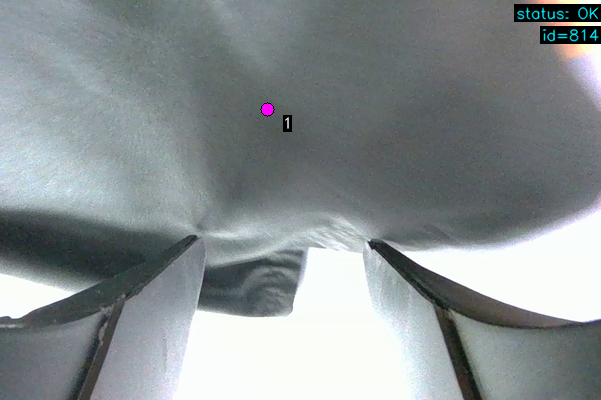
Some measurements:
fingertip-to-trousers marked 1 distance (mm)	66
